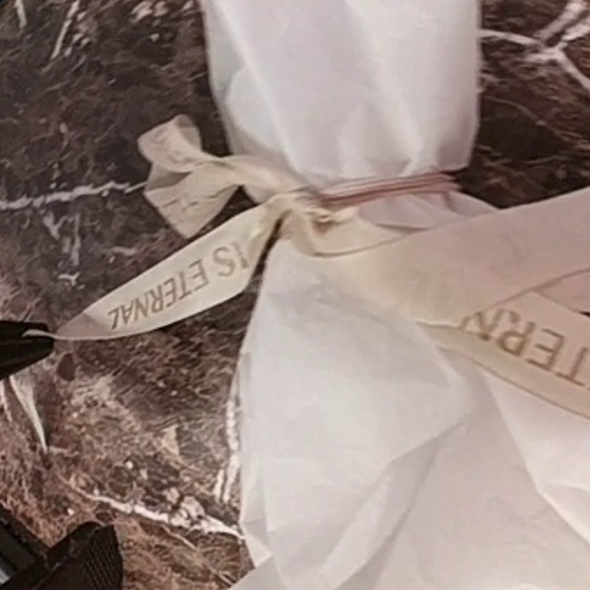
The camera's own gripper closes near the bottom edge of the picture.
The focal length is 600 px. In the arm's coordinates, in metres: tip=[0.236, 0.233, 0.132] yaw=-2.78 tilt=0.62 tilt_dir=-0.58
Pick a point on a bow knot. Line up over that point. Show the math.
Bow knot: pixel (303, 214)
Going straight down, the gripper lands at: (478, 455)
Gap right in the image: about -0.049 m
Gap up in the image: about 0.070 m
Image right, in the arm's axes = (cos(yaw), sin(yaw)) = (cos(-2.78), sin(-2.78)) = (-0.935, -0.354)
Image up, in the arm's axes = (-sin(yaw), cos(yaw)) = (0.354, -0.935)
Move = gap right * image right + gap up * image up = -0.049 * (-0.935, -0.354) + 0.070 * (0.354, -0.935) = (0.071, -0.048) m
New position = tip + move = (0.236, 0.233) + (0.071, -0.048) = (0.307, 0.185) m
Distance to move = sqrt(0.071^2 + (-0.048)^2) = 0.086 m
Lined up before moving (within 0.02 m)? 0.086 >= 0.02, so no
